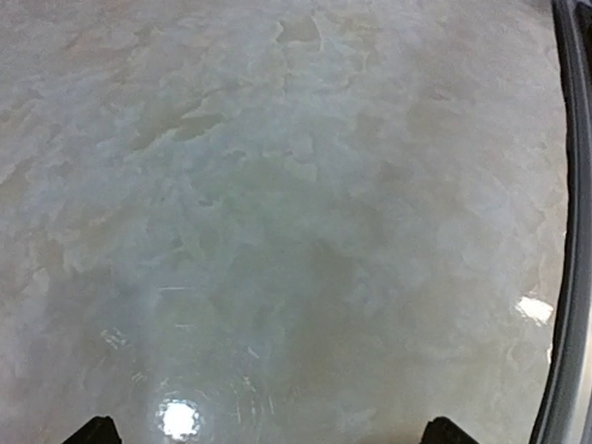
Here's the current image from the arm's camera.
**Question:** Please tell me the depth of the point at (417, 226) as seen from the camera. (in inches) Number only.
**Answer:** 7.0

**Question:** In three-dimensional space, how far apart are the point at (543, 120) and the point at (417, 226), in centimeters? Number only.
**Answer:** 13.7

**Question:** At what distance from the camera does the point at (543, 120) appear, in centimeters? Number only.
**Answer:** 22.9

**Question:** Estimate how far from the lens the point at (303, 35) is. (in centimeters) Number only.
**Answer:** 25.7

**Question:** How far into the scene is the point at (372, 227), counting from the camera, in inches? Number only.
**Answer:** 6.9

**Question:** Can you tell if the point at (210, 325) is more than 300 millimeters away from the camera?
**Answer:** no

